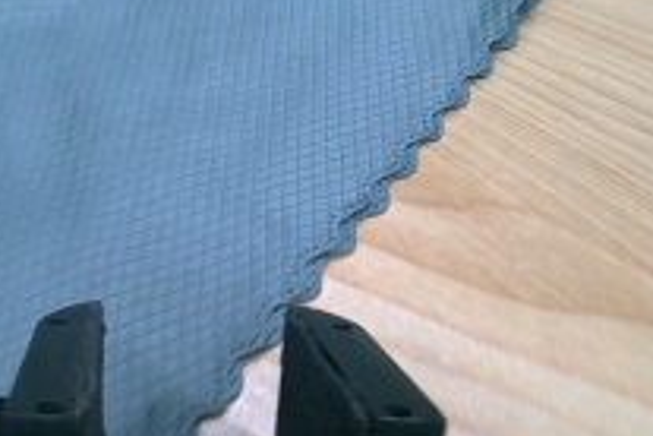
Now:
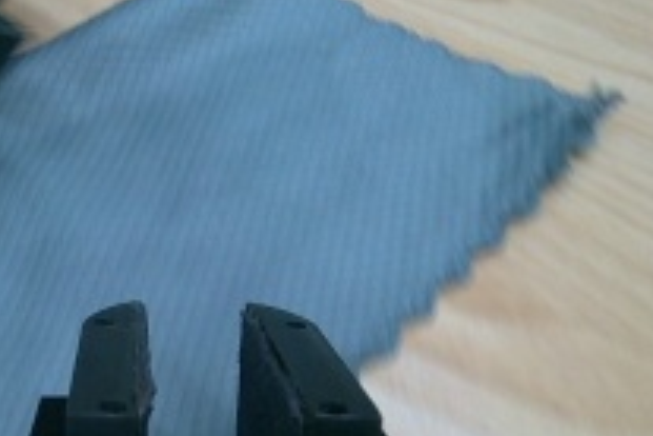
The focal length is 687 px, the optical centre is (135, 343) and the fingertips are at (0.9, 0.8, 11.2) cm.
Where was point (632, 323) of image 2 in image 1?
[572, 207]
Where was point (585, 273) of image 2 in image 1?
[527, 162]
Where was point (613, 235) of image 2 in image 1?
[552, 125]
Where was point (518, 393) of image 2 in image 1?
[463, 274]
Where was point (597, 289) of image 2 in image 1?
[539, 176]
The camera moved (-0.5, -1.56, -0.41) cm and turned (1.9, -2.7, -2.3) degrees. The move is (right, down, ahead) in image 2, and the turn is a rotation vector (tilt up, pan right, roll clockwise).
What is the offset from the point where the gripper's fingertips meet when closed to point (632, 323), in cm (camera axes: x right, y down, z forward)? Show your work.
Same point in image 1: (572, 207)
Lens distortion: small
Corrected for the turn = (572, 207) rotated by (-1.9, 2.7, 2.3) degrees = (621, 245)
Shift in y = 245 − 323 = -78 px
Pixels from centre = 245 − 343 = -98 px
Depth = (focal length × move down − pixels from centre × move ahead) ÷ shift = (687 × (-1.56) − (-98) × (-0.41)) ÷ (-78) = (-1071.72 − 40.18) ÷ (-78) = -1111.9 ÷ (-78) = 14.3 cm
Right of the camera = (x − centre x) × depth ÷ focal length = (632 − 135) × 14.3 ÷ 687 = 10.3 cm
Down from the camera = (y − centre y) × depth ÷ focal length = (323 − 343) × 14.3 ÷ 687 = -0.4 cm
Offset = (right, down, depth) − fingertips = (10.3, -0.4, 14.3) − (0.9, 0.8, 11.2) = (9.4, -1.2, 3.1) cm
If I closed now, would that point be between the fingertips? no
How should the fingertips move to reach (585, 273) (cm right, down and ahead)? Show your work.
Same point in image 1: (527, 162)
Lens distortion: small
Corrected for the turn = (527, 162) rotated by (-1.9, 2.7, 2.3) degrees = (575, 198)
Shift in y = 198 − 273 = -75 px
Pixels from centre = 198 − 343 = -145 px
Depth = (focal length × move down − pixels from centre × move ahead) ÷ shift = (687 × (-1.56) − (-145) × (-0.41)) ÷ (-75) = (-1071.72 − 59.45) ÷ (-75) = -1131.17 ÷ (-75) = 15.1 cm
Right of the camera = (x − centre x) × depth ÷ focal length = (585 − 135) × 15.1 ÷ 687 = 9.9 cm
Down from the camera = (y − centre y) × depth ÷ focal length = (273 − 343) × 15.1 ÷ 687 = -1.5 cm
Offset = (right, down, depth) − fingertips = (9.9, -1.5, 15.1) − (0.9, 0.8, 11.2) = (9.0, -2.3, 3.9) cm
If I closed now, would that point be between the fingertips? no
